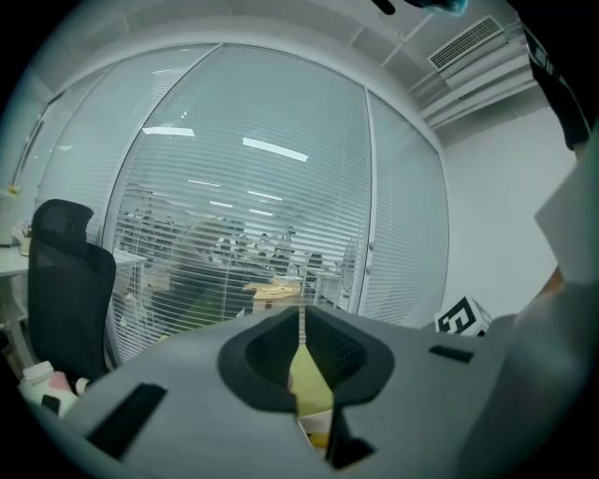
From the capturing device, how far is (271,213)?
0.464m

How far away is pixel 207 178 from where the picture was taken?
1.301 ft

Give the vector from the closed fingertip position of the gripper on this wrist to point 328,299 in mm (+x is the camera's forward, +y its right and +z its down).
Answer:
(414, 105, 187)

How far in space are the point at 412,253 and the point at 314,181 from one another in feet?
2.248

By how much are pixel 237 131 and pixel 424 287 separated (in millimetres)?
1337

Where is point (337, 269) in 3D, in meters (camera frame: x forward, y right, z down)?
(0.536, 0.146, 0.122)

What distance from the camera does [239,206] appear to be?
43.1 cm

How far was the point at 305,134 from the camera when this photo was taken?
51.1 centimetres

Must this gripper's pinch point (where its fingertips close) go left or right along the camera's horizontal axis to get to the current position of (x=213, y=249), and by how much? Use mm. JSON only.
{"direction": "left", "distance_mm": 281}

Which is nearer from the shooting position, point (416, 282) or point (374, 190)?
point (374, 190)

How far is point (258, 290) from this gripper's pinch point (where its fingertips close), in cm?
38.7

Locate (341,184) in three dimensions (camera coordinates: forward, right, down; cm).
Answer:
(55.1, 17.0, -22.5)

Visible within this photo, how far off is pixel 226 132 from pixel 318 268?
0.616m

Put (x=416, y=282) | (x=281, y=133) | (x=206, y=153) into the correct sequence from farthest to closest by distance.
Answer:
(x=416, y=282)
(x=281, y=133)
(x=206, y=153)

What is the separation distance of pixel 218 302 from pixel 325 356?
456 millimetres

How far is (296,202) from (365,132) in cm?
59.7

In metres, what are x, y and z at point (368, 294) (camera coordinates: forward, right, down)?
(0.571, 0.304, 0.247)

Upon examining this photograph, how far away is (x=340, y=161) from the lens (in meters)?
0.556

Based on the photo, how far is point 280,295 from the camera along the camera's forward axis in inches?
18.44

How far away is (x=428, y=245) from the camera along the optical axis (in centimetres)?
75.7

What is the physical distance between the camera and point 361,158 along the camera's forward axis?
596mm

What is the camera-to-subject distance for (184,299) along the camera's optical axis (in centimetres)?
36.9

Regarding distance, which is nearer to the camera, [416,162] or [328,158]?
[328,158]

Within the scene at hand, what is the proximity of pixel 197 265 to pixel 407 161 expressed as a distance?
4.071ft

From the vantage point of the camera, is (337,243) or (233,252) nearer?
(233,252)

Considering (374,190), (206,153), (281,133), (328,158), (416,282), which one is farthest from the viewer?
(416,282)

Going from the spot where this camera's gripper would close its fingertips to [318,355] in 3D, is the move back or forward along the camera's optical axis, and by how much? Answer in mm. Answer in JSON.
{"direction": "back", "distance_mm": 29}
